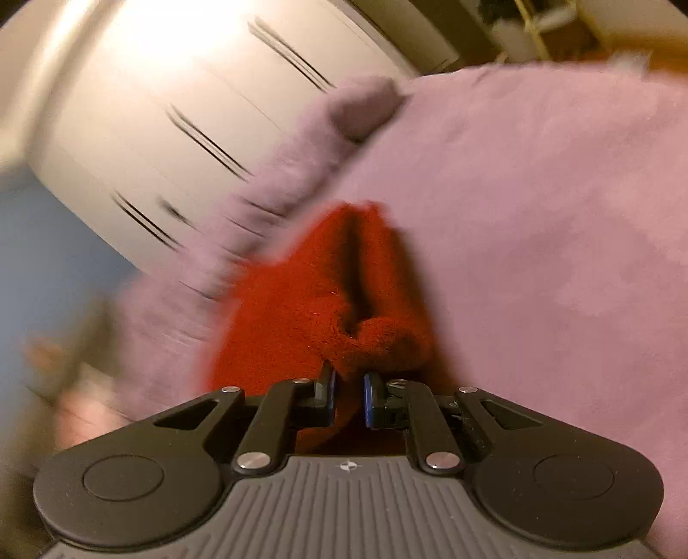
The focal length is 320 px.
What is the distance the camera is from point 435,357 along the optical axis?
0.204m

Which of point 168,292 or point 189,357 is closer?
point 189,357

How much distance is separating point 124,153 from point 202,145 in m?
0.650

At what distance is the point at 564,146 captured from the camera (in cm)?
21.0

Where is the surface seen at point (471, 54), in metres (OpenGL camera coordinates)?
(1.281, 2.470, -2.470)

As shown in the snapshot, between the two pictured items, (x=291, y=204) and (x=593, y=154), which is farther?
(x=291, y=204)

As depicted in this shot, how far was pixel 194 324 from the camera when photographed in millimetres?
914

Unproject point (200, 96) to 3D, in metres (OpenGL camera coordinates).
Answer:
(-0.959, 1.262, -1.626)

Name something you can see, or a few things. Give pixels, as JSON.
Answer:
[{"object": "red garment", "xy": [326, 296]}]

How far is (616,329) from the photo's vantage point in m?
0.115

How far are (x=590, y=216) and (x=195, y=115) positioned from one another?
2.220m

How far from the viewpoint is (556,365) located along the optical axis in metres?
0.134

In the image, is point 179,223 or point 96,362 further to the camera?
point 179,223

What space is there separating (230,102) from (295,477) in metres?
2.182

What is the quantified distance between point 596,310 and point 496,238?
0.353 feet

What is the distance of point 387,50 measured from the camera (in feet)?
5.169

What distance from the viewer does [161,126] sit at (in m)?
1.686

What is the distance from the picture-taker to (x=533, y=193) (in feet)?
0.705
